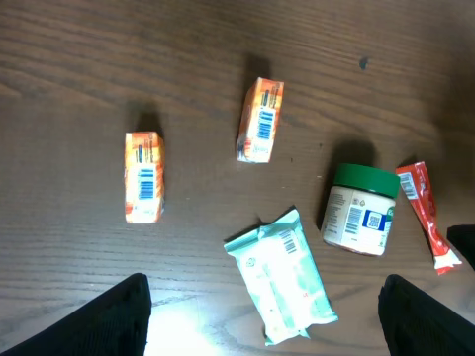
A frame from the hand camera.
(1) Would a move to the left bring the gripper in line with the green-lidded jar at (364, 191)?
Solution: No.
(2) Give the distance from the end effector fingertips to the red packet at (413, 173). (in cm) Round it.
Solution: Approximately 34 cm.
(3) Still short of the green-lidded jar at (364, 191) after the jaws advance 40 cm straight ahead?
Solution: No.
